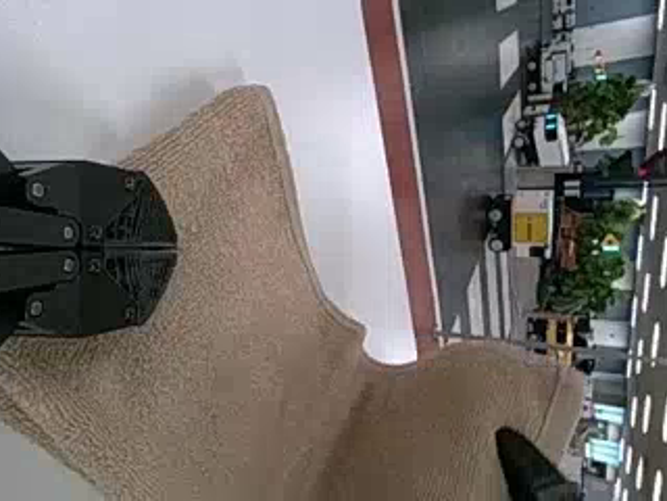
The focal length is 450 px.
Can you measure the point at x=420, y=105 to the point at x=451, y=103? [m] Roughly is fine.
0.8

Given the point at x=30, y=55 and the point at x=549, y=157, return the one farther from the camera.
point at x=549, y=157

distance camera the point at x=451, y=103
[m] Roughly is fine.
3.9

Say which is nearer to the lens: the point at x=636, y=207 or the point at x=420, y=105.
point at x=420, y=105

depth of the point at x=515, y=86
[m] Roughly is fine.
7.0

